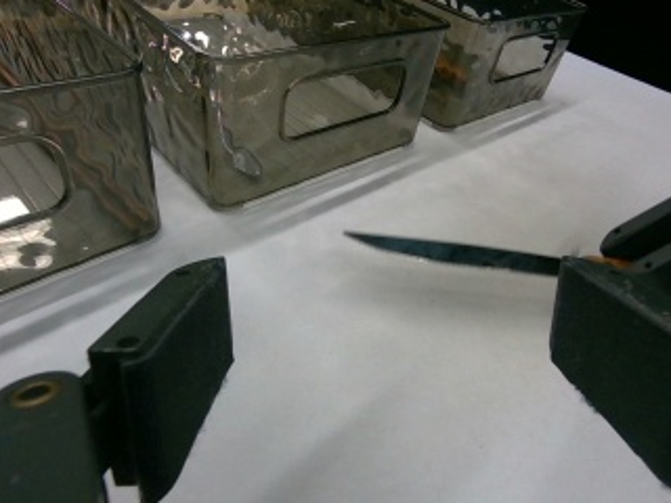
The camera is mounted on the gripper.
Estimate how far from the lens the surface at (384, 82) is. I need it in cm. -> 24.4 centimeters
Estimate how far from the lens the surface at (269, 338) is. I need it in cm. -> 17.6 centimeters
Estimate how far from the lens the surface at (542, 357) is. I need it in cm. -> 18.6 centimeters
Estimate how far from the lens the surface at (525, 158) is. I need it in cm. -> 31.5 centimeters
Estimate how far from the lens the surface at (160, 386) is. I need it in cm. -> 6.8 centimeters
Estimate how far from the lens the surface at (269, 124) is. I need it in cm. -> 20.9 centimeters
